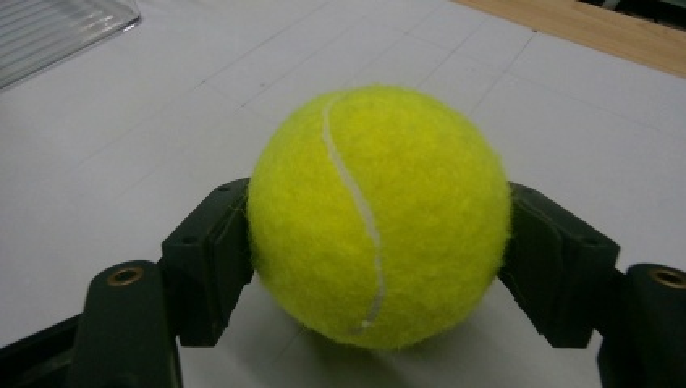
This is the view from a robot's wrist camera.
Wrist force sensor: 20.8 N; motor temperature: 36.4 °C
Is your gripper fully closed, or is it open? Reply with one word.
Open
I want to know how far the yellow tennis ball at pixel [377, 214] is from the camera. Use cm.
Roughly 6.2 cm
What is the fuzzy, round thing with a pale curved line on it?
A tennis ball
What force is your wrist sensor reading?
My wrist force sensor reads 20.8 N.
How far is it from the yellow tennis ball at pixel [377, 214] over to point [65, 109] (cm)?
Roughly 18.1 cm
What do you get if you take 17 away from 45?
Taking 17 away from 45 leaves 28.
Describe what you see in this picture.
A bright yellow tennis ball sits between the two black fingers of my gripper, above a pale surface with thin lines, with a clear ridged plastic item in the top left corner and a strip of wood at the top right.
